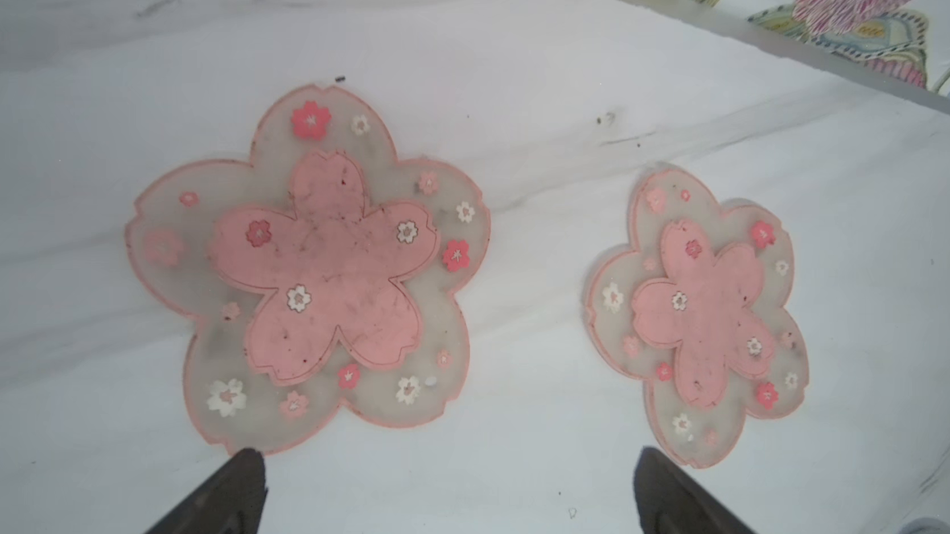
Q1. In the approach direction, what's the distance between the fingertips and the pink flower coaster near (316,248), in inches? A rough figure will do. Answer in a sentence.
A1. The approach-axis offset between the TCP and the pink flower coaster near (316,248) is 4 inches.

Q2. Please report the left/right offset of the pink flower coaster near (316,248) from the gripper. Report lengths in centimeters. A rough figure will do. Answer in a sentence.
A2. Lining my fingers up with the pink flower coaster near (316,248) takes a sideways move of 6 centimeters left.

